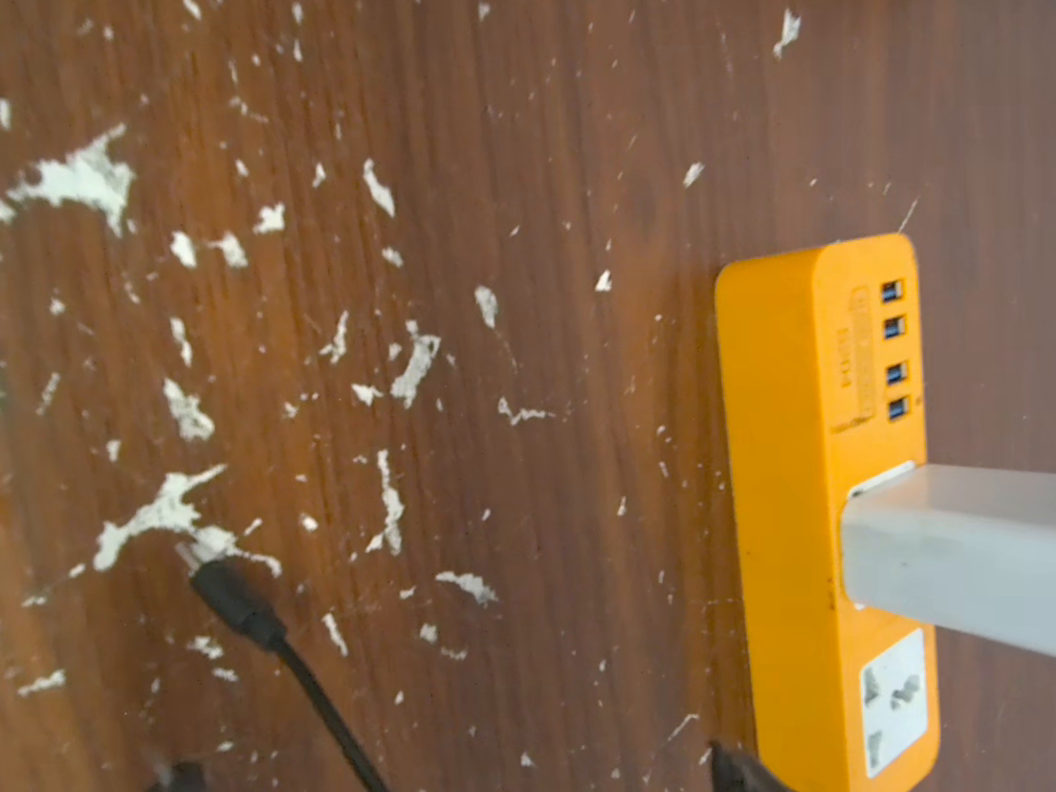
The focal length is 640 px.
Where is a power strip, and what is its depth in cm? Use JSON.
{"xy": [818, 313], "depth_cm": 16.8}
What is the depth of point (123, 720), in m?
0.122
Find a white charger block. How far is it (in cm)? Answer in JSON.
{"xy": [983, 552], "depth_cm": 14.8}
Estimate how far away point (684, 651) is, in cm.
19.3
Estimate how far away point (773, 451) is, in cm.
18.5
